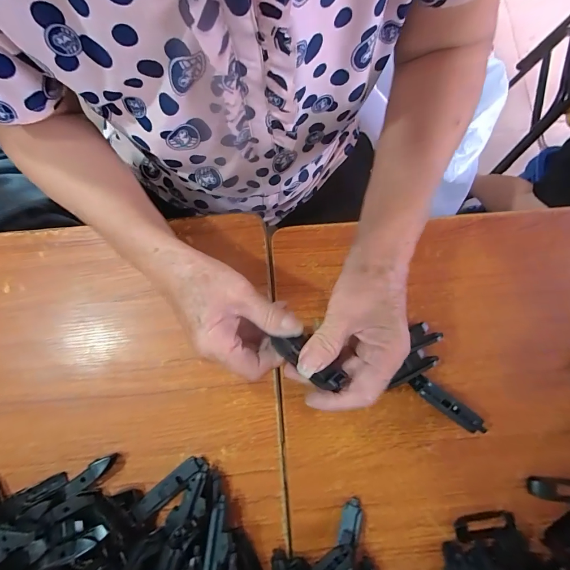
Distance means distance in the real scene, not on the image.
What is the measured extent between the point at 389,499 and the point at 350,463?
0.05 metres

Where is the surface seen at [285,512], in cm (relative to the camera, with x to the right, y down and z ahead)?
(0.0, 21.1, 29.7)

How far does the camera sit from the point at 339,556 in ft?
0.88

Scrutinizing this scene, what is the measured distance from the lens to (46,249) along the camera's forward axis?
1.131ft

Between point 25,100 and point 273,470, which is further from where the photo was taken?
point 273,470

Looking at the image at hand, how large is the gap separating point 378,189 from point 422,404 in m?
0.21

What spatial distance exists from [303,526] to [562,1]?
6.260 ft

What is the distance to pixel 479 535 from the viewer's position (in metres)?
0.29

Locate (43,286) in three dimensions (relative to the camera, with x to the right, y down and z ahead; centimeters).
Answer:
(-25.3, 0.1, 33.5)

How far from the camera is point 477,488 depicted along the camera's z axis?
1.008 ft

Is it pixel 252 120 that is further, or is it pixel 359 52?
pixel 252 120

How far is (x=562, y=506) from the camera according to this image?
30.0 centimetres

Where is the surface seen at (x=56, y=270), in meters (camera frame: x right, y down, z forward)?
(-0.243, -0.016, 0.340)

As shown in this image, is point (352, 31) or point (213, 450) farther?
point (213, 450)

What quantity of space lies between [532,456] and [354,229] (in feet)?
0.93

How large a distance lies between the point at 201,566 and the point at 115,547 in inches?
3.00

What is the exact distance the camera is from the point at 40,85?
24.2 centimetres

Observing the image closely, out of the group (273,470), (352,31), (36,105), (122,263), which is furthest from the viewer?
(122,263)

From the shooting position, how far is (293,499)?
299 millimetres

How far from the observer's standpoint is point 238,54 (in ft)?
0.69

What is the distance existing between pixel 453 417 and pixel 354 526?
0.436 feet

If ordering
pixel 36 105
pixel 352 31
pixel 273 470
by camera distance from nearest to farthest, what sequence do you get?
pixel 352 31 → pixel 36 105 → pixel 273 470

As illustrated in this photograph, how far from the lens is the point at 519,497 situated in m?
0.30
